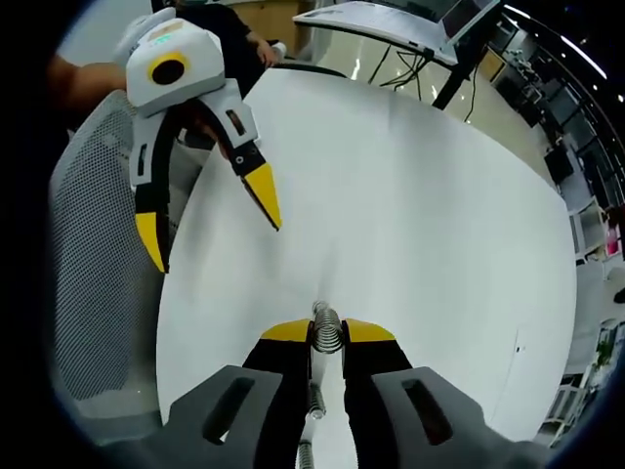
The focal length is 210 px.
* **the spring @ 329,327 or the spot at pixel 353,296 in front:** spring @ 329,327
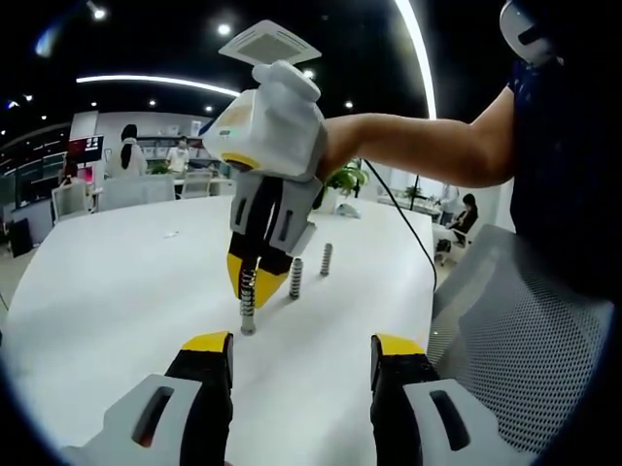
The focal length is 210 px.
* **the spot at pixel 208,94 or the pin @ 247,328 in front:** pin @ 247,328
